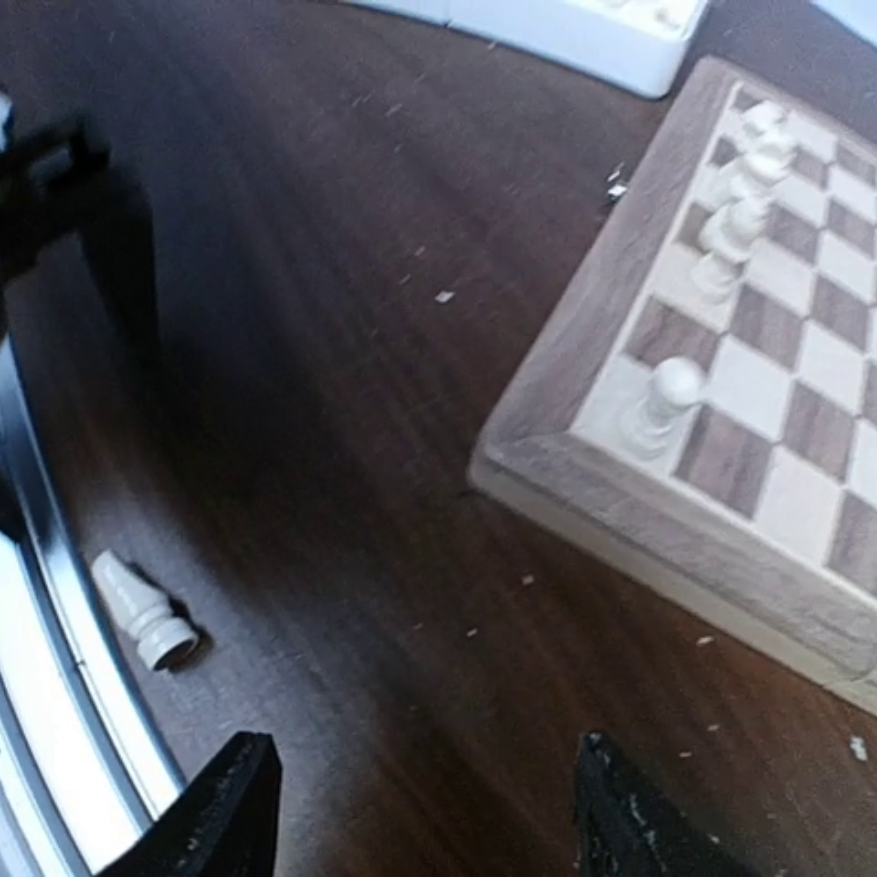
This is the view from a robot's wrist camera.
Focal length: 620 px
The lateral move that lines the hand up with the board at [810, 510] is 4.8 in to the right.
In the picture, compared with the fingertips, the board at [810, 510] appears higher.
